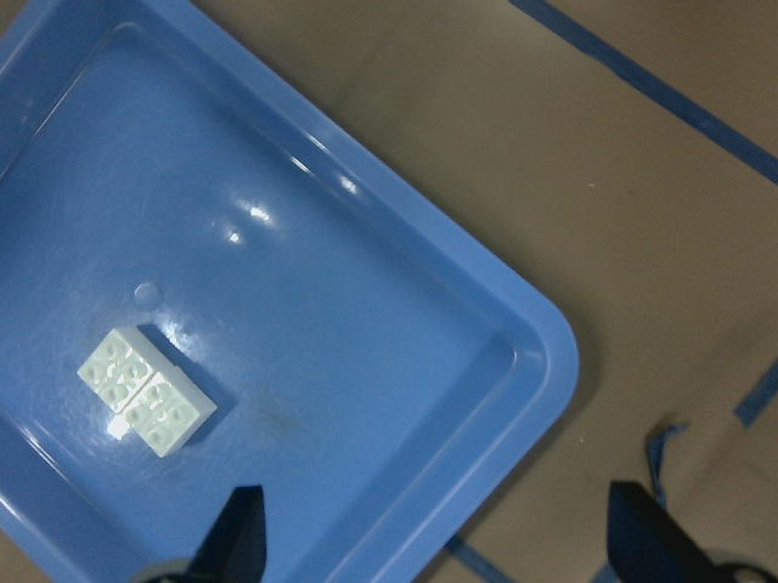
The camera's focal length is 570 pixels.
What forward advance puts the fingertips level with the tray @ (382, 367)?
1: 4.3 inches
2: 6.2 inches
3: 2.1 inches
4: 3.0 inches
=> 2: 6.2 inches
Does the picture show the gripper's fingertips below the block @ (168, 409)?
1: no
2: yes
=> 2: yes
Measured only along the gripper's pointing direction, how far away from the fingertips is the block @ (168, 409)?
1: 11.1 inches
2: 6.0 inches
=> 2: 6.0 inches
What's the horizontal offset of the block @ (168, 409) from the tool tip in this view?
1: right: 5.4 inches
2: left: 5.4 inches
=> 2: left: 5.4 inches
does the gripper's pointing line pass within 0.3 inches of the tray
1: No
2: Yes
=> 1: No
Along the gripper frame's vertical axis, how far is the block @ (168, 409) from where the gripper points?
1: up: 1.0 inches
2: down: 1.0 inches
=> 2: down: 1.0 inches
